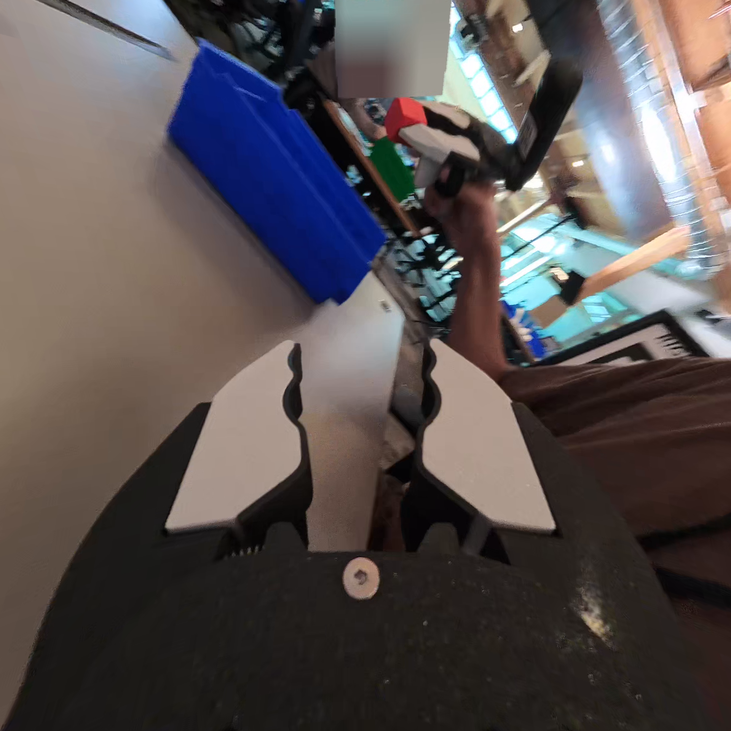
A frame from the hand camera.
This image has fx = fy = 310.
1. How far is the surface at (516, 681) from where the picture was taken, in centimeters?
Roughly 3.9 cm.
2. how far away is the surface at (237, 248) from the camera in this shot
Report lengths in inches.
14.2 in from the camera.
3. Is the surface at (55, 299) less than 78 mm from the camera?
no
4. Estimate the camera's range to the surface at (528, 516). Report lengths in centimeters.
I'd estimate 6.2 cm.
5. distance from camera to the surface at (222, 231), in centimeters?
Depth: 35.6 cm.
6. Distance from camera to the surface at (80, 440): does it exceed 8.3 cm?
yes
